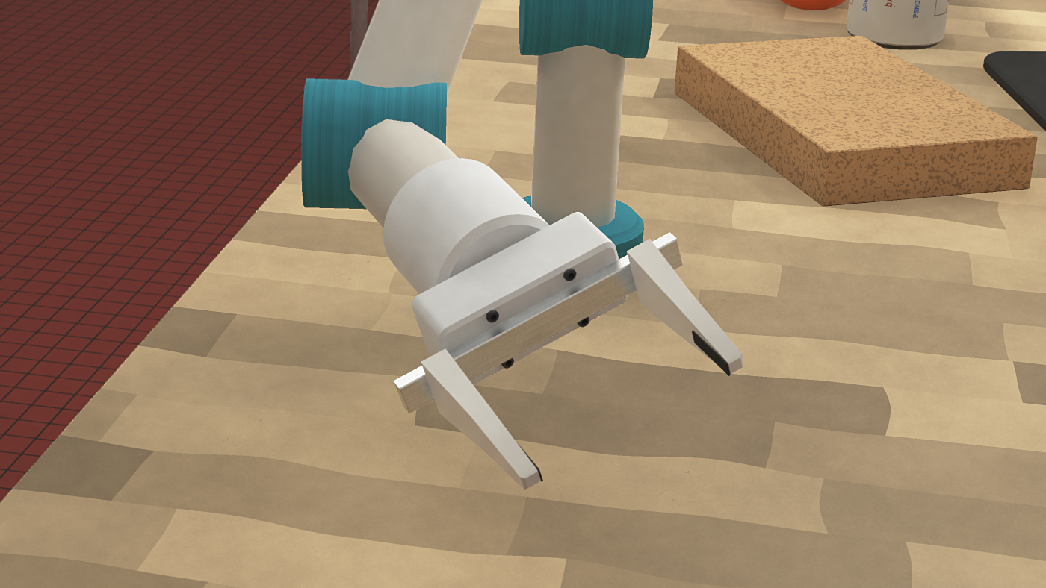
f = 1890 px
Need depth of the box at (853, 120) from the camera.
Roughly 1.14 m from the viewpoint.
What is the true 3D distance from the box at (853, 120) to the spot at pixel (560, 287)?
I get 0.47 m.
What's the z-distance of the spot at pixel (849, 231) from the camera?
That's 1.06 m.
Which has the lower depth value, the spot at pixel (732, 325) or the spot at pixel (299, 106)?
The spot at pixel (732, 325) is closer to the camera.
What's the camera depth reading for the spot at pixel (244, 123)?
It's about 3.24 m away.
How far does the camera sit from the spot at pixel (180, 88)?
Close to 3.41 m.
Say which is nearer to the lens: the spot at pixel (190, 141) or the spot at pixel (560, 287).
The spot at pixel (560, 287) is closer to the camera.
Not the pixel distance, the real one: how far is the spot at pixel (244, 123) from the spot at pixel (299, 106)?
My estimate is 0.14 m.
